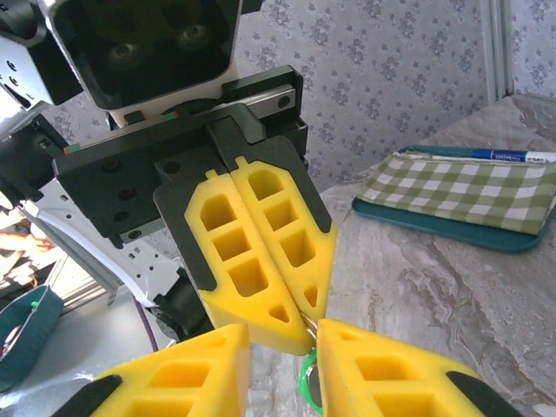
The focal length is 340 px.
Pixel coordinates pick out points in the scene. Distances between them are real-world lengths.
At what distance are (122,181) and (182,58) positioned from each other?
0.164ft

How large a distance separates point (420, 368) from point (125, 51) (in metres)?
0.101

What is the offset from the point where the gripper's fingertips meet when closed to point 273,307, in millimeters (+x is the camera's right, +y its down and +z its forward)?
(-3, -5, 11)

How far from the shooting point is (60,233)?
0.680 metres

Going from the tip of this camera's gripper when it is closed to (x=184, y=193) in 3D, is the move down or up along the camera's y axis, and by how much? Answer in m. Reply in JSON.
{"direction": "up", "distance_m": 0.041}

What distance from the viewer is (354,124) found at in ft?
2.505

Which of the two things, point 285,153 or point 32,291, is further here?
point 32,291

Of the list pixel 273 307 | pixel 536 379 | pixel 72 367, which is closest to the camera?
pixel 273 307

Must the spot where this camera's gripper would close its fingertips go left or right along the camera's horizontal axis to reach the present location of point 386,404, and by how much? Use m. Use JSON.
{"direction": "right", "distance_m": 0.018}

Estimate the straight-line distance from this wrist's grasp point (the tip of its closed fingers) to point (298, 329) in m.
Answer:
0.012

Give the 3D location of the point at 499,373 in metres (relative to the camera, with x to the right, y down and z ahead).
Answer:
(0.232, 0.173, 0.353)

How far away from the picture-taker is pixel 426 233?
1.774 feet

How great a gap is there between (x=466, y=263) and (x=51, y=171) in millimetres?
547

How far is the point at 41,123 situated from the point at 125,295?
483 millimetres

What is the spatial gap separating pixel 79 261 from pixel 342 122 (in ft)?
2.157

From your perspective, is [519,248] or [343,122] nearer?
[519,248]

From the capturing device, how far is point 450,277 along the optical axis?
1.517ft

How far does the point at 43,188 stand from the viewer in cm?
39.3

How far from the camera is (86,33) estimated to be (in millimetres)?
78

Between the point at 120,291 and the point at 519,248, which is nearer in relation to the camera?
the point at 519,248

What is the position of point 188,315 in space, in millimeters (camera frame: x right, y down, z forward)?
(-122, 145, 459)

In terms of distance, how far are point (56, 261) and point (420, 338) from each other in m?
1.124

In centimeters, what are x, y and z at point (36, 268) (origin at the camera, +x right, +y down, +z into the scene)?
(-80.4, 19.5, 111.0)

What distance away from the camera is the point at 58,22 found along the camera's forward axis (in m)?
0.073

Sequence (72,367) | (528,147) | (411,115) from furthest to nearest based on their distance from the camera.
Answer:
(411,115) → (72,367) → (528,147)

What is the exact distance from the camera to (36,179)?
38.5 cm

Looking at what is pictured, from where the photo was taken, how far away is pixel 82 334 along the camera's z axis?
71.6 cm
